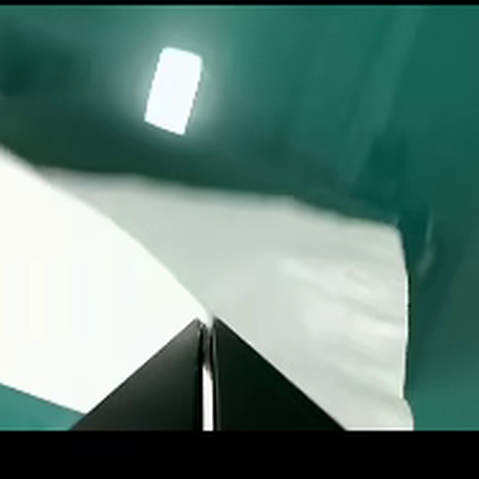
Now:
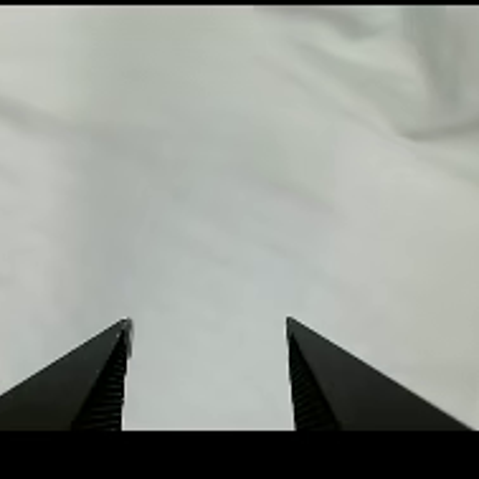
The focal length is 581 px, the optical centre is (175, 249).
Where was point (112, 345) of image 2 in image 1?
on the gripper
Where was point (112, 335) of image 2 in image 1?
on the gripper
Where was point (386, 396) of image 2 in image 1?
on the gripper
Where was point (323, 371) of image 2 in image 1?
on the gripper
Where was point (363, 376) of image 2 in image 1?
on the gripper
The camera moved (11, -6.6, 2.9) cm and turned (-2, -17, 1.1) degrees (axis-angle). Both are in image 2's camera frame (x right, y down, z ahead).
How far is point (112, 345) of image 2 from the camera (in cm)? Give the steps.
Match in image 1: it moves with the camera, so can't triangulate
Estimated depth ≈ 14.6 cm
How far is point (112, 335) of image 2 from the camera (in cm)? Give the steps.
Match in image 1: it moves with the camera, so can't triangulate
Estimated depth ≈ 15.5 cm
